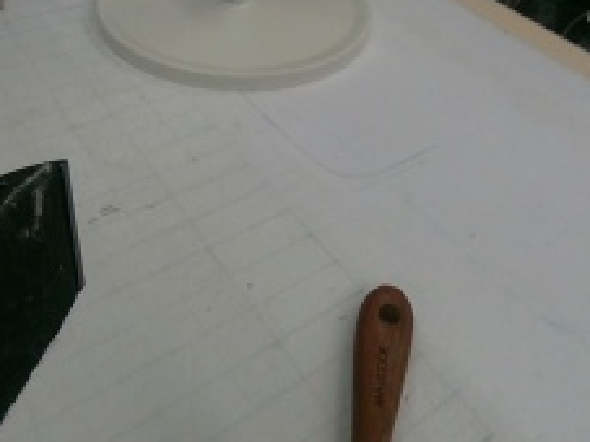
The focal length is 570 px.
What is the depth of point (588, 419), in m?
0.224
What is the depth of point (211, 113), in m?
0.348
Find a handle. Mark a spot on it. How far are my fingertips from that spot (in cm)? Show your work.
Where the fingertips would meet: at (331, 190), depth ~ 11.2 cm
Handle: at (383, 334), depth ~ 23.0 cm
Ahead = object depth - fingertip depth = 23.0 - 11.2 = 11.8 cm
Right of the fingertips ~ 3.1 cm
Down from the fingertips ~ 6.6 cm
Distance = sqrt(ahead**2 + right**2 + down**2) = sqrt(11.8**2 + 3.1**2 + 6.6**2) = 13.9 cm
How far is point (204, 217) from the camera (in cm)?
28.6
